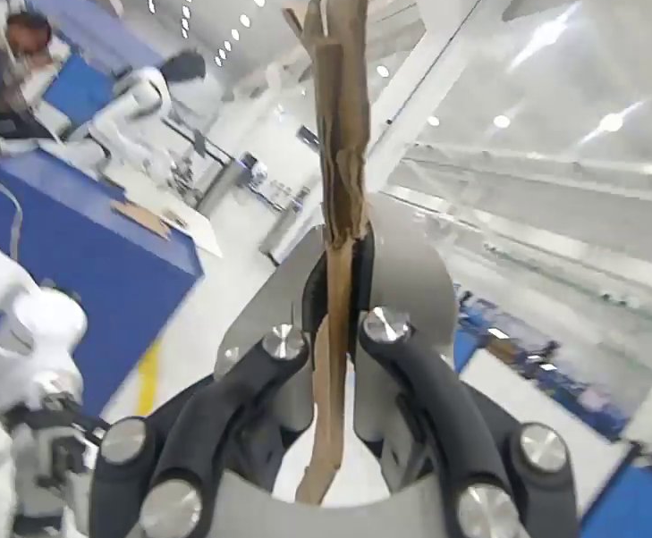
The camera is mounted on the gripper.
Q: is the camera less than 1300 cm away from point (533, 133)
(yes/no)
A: Yes.
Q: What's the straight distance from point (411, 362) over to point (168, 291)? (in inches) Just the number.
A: 51
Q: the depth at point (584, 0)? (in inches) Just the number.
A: 136
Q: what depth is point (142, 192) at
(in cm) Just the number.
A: 196
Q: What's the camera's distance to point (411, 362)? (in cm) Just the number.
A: 8
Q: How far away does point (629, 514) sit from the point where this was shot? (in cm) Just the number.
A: 261
